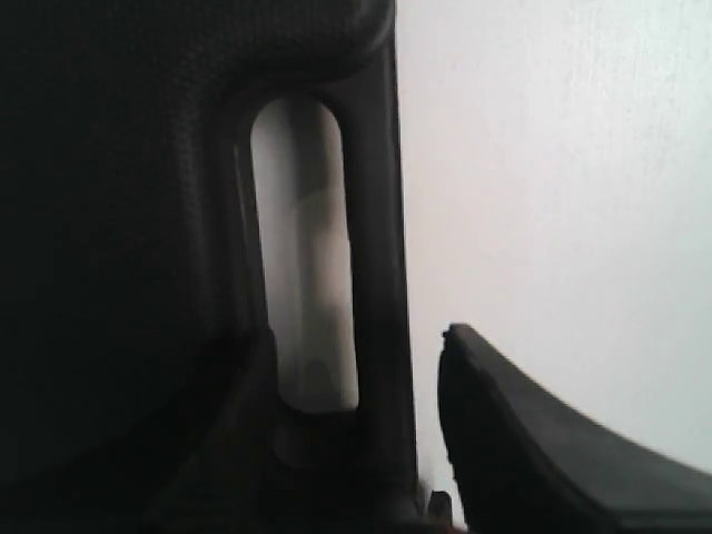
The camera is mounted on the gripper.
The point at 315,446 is 3.3 centimeters above the table.
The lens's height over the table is 16.3 centimeters.
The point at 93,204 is 5.8 centimeters above the table.
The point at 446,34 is 0.0 centimeters above the table.
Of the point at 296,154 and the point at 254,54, the point at 296,154 is lower.
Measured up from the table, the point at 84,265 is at 5.8 centimeters.
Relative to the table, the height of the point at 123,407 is 5.8 centimeters.
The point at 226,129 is 5.2 centimeters above the table.
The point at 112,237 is 5.8 centimeters above the table.
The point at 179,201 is 5.8 centimeters above the table.
